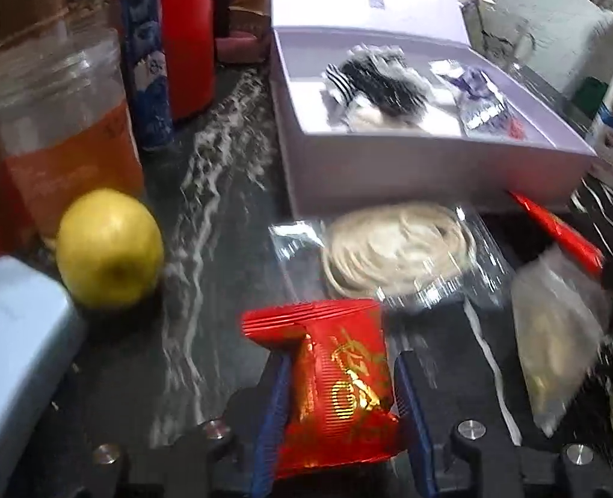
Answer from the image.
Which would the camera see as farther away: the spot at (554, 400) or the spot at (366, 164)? the spot at (366, 164)
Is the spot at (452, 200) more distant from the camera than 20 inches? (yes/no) no
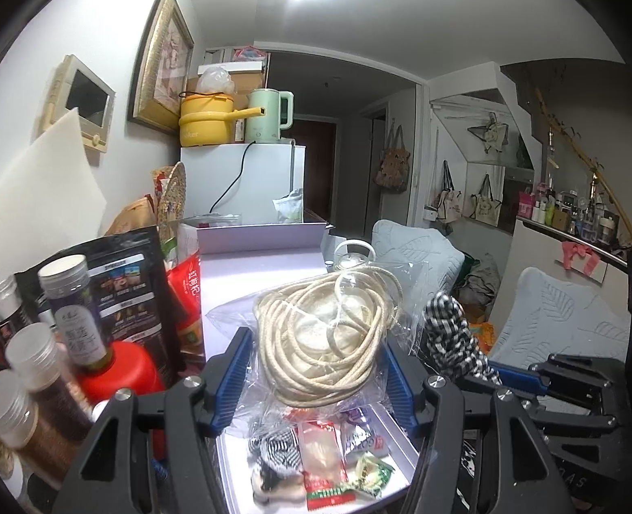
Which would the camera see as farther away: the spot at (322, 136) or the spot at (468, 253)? the spot at (322, 136)
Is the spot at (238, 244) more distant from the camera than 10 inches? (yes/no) yes
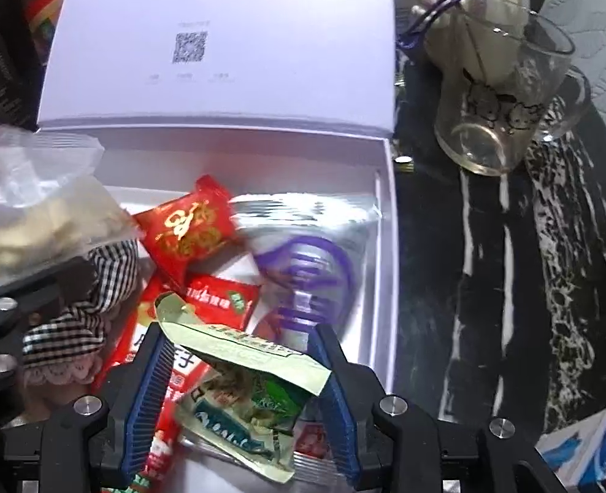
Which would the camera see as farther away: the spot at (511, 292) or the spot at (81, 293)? the spot at (511, 292)
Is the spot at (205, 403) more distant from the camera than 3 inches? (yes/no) yes
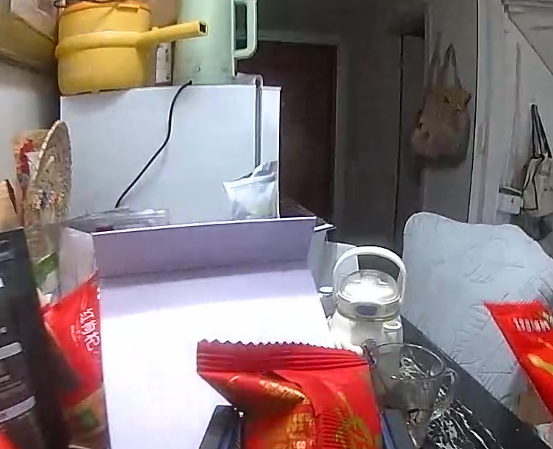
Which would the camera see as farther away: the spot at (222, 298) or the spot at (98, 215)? the spot at (98, 215)
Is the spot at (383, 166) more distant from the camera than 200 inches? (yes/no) no
